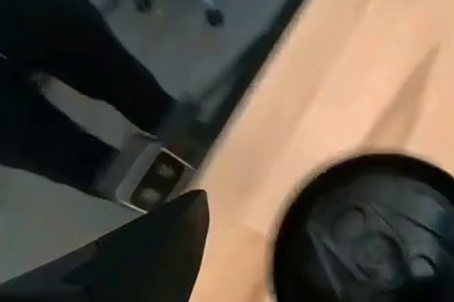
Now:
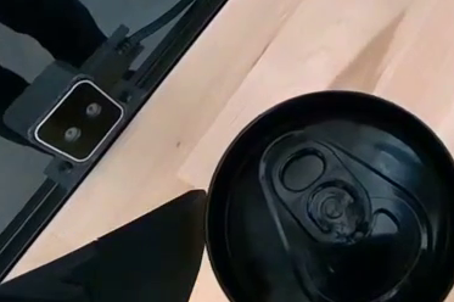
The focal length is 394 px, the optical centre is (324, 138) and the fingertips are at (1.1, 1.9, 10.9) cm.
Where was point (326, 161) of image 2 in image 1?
[367, 215]
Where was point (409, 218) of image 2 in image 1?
[444, 260]
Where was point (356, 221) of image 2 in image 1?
[396, 266]
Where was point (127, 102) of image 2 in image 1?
[193, 160]
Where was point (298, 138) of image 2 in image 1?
[344, 193]
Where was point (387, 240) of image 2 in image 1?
[425, 281]
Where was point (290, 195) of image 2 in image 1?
[340, 243]
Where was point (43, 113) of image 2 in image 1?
[125, 178]
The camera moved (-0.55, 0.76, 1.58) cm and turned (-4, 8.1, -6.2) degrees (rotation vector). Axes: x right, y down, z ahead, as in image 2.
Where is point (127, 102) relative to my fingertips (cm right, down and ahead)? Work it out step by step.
Match in image 1: (193, 160)
Lens distortion: small
With the camera's turn undone = (193, 160) rotated by (4, -8.1, 6.2) degrees = (128, 115)
Parallax in y = 115 - 102 = 13 px
Pixels from centre = 115 - 138 = -23 px
Depth = (focal length * move down - pixels from centre * move ahead) / parallax = (394 * 0.76 - (-23) * 1.58) / 13 = (299.44 - (-36.34)) / 13 = 335.78 / 13 = 25.8 cm
Right of the camera = (x - centre x) * depth / focal length = (127 - 324) * 25.8 / 394 = -12.9 cm
Down from the camera = (y - centre y) * depth / focal length = (102 - 138) * 25.8 / 394 = -2.4 cm
From the fingertips = (right, down, depth) - fingertips = (-12.9, -2.4, 25.8) - (1.1, 1.9, 10.9) = (-14.0, -4.3, 14.9) cm
Would closing now pinch that exact spot? no
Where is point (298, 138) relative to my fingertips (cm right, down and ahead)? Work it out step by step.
Match in image 1: (344, 193)
Lens distortion: small
With the camera's turn undone = (344, 193) rotated by (4, -8.1, 6.2) degrees = (284, 164)
Parallax in y = 164 - 138 = 26 px
Pixels from centre = 164 - 138 = 26 px
Depth = (focal length * move down - pixels from centre * move ahead) / parallax = (394 * 0.76 - 26 * 1.58) / 26 = (299.44 - 41.08) / 26 = 258.36 / 26 = 9.9 cm
Right of the camera = (x - centre x) * depth / focal length = (298 - 324) * 9.9 / 394 = -0.7 cm
Down from the camera = (y - centre y) * depth / focal length = (138 - 138) * 9.9 / 394 = 0.0 cm
From the fingertips = (right, down, depth) - fingertips = (-0.7, 0.0, 9.9) - (1.1, 1.9, 10.9) = (-1.8, -1.9, -1.0) cm
Would closing now pinch that exact spot? no
